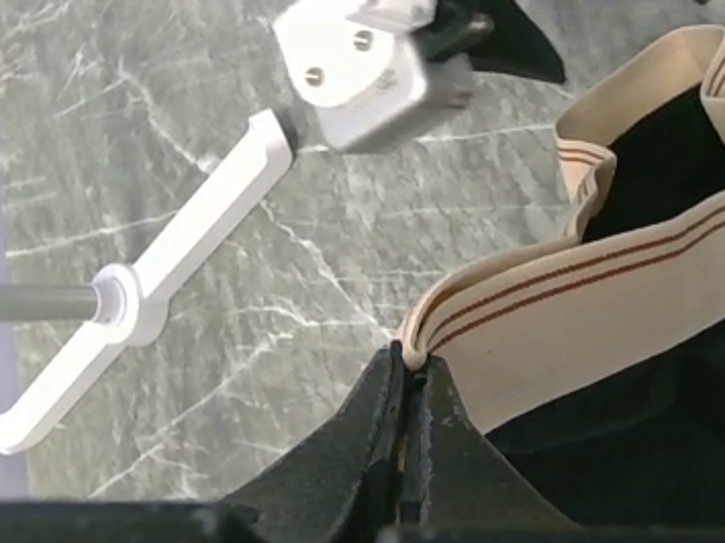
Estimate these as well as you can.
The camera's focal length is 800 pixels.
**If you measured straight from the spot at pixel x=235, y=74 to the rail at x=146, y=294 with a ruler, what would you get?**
about 16.2 centimeters

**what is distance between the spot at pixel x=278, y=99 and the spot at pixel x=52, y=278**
about 28.0 centimeters

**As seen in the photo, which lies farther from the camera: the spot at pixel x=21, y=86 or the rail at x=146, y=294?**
the spot at pixel x=21, y=86

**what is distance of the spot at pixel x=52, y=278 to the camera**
about 68.3 centimeters

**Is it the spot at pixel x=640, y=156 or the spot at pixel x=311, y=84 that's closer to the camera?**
the spot at pixel x=311, y=84

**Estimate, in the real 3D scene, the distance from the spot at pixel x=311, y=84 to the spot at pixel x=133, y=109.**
about 44.7 centimeters

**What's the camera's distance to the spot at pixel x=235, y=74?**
about 55.4 centimeters

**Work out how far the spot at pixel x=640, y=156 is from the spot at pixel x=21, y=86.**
about 61.0 centimeters

